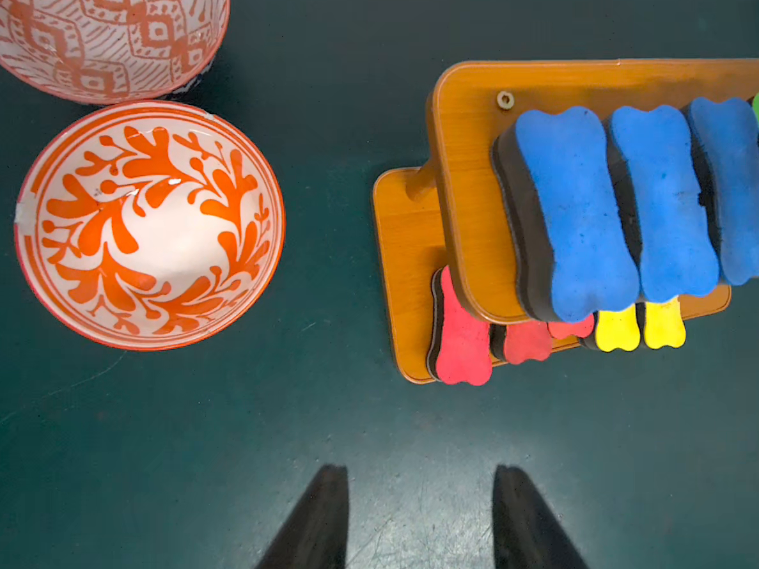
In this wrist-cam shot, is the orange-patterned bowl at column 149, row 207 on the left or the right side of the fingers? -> From what I can see, left.
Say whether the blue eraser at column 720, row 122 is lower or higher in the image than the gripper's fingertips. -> In the image, the blue eraser at column 720, row 122 appears higher than the gripper's fingertips.
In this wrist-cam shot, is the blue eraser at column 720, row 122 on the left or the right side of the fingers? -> From what I can see, right.
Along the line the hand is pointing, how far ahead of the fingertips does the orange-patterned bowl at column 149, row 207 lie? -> About 165 mm along the axis.
